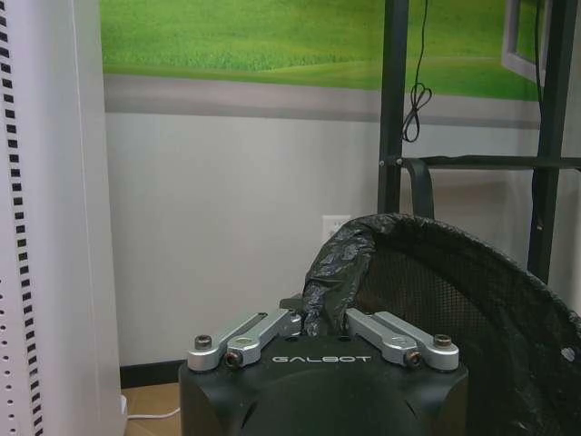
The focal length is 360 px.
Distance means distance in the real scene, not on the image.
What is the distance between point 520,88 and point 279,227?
0.86 metres

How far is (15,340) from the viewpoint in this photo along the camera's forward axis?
1.182 ft

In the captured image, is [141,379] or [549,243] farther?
[549,243]

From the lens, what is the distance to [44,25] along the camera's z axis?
0.36 meters

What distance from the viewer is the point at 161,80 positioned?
2.763ft

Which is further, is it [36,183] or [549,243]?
[549,243]

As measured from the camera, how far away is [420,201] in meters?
0.75

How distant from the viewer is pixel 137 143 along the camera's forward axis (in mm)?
849

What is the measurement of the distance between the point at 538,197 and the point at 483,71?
1.333 feet

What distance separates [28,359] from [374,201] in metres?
0.85

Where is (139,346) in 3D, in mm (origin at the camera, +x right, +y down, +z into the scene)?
(-393, 319, 916)

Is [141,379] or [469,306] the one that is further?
[141,379]

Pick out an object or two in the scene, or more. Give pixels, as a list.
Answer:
- black bin liner [334, 263]

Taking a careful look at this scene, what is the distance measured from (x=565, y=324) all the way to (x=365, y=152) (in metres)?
0.79

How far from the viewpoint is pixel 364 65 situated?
95.9 centimetres

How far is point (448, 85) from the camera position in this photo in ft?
3.37

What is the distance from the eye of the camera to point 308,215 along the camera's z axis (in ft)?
3.21

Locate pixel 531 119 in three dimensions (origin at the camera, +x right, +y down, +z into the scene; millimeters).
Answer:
(759, -328, 1117)
